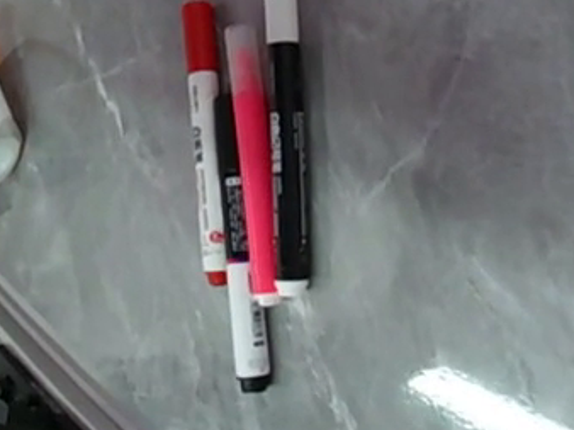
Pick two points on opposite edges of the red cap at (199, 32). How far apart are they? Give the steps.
True size ≈ 3.7 cm
Endpoints: (196, 0), (203, 70)
Size in the image = √((203 − 196)² + (70 − 0)²) = 70 px
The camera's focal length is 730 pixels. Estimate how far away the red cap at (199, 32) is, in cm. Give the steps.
Distance = focal length × true size / size in the image = 730 × 3.7 / 70 = 38.6 cm
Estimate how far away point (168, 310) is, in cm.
40.0
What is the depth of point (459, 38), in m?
0.261
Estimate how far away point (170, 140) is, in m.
0.407
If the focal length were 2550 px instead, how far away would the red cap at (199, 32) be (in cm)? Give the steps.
Distance = focal length × true size / size in the image = 2550 × 3.7 / 70 = 134.8 cm
